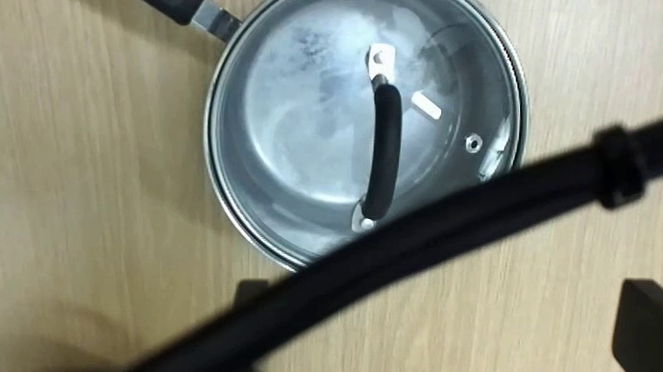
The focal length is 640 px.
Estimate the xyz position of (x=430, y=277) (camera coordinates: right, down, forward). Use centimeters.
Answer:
(7.5, 7.0, 49.0)

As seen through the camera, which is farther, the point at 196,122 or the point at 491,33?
the point at 196,122

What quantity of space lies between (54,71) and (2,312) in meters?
0.181

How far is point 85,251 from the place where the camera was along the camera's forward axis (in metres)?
0.450

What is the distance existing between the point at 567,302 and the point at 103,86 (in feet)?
1.248

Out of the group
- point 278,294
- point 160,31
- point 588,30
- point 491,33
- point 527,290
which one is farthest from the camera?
point 527,290

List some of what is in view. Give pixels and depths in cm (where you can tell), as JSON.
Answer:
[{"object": "glass lid", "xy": [297, 116]}, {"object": "black cable", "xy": [455, 228]}, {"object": "dark grip", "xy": [386, 150], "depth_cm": 29.5}]

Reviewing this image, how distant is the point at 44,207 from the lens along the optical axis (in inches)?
17.19

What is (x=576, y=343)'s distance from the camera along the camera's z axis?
1.707ft

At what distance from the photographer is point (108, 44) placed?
412mm

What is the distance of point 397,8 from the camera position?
42.3 centimetres

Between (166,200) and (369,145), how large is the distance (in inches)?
5.76

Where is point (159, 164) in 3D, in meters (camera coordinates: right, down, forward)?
(-0.117, -0.014, 0.438)

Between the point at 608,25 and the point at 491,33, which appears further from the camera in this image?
the point at 608,25

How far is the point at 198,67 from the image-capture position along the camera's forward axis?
0.423 metres

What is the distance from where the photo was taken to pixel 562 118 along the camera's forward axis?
0.463 m

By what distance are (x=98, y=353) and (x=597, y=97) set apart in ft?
1.339

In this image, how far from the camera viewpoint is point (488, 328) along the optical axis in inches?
20.03
